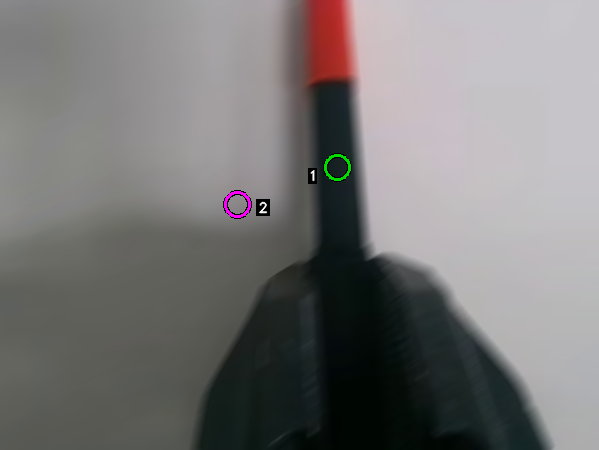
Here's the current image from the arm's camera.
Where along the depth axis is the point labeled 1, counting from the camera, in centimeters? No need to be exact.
10 cm
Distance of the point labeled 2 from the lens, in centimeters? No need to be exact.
11 cm
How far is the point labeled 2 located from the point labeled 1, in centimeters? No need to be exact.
2 cm
